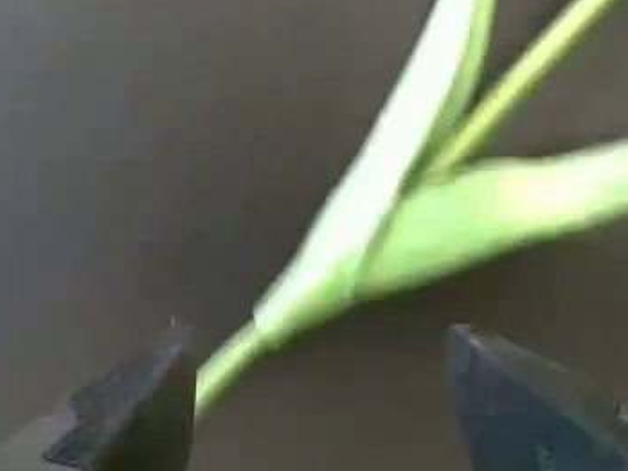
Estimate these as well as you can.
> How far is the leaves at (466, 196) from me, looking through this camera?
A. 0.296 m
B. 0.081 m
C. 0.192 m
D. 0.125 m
D
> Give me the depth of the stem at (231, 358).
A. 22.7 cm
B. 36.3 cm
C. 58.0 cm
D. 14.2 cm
D
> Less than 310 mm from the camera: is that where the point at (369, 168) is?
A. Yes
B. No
A
